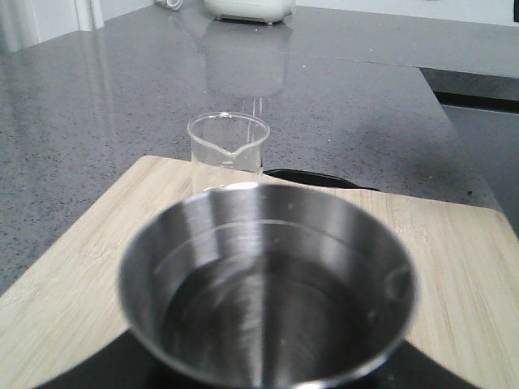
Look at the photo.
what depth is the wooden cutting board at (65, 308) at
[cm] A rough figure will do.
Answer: Around 19 centimeters
